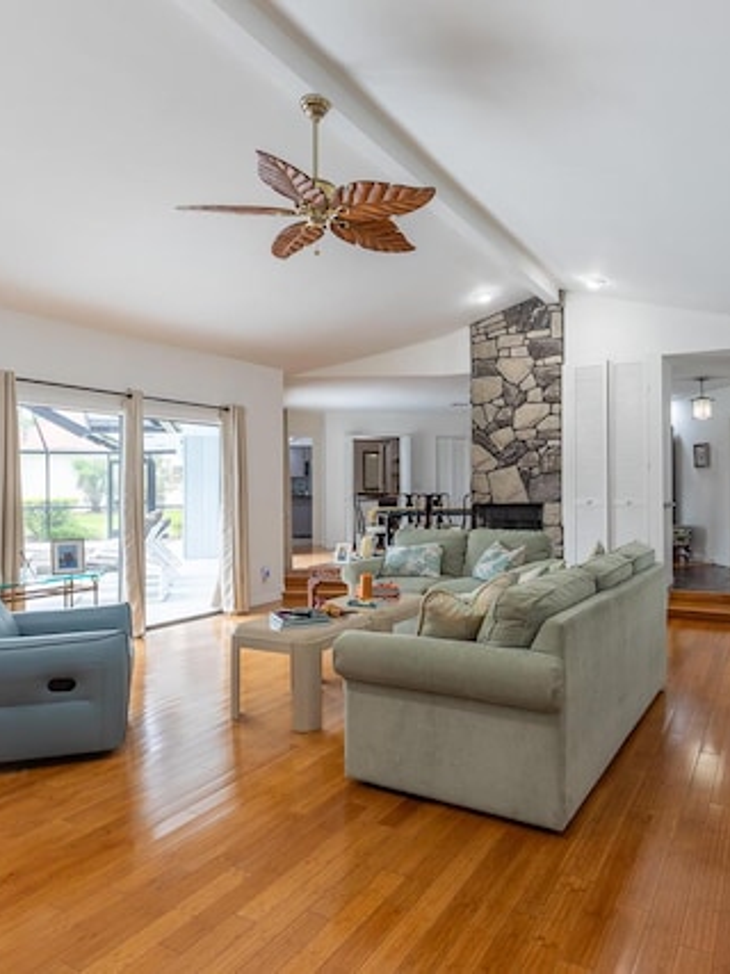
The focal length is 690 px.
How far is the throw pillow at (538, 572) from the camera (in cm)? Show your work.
Edges: (517, 579), (565, 562)
True size: about 28.4 cm
Apparent size = sqrt((565 - 517)^2 + (579 - 562)^2) = 51 px
Depth = focal length * true size / apparent size = 690 * 28.4 / 51 = 384.2 cm
